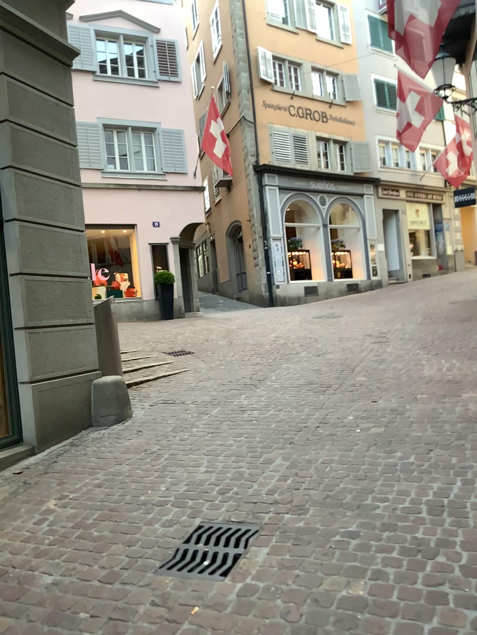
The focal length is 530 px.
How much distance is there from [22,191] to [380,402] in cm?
376

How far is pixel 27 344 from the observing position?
4598 millimetres

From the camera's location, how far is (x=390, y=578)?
216 centimetres

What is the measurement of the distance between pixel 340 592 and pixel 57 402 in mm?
3508

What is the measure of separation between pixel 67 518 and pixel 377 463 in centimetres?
195

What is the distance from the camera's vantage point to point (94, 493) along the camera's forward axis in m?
3.50

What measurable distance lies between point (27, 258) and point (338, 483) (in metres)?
3.26

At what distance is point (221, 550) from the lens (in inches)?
102

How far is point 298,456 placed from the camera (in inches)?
146

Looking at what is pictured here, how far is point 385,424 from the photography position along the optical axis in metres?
4.16

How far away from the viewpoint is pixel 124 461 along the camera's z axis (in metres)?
4.05

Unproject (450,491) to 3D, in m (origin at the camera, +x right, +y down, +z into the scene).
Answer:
(1.15, 0.98, 2.85)

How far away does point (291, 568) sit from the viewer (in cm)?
234

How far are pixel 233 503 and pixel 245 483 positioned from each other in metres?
0.27

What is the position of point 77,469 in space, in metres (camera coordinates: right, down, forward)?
(-1.23, 1.21, 4.02)

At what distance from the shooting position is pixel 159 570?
8.11ft

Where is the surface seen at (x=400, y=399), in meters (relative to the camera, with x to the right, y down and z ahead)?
(1.49, 0.82, 4.82)
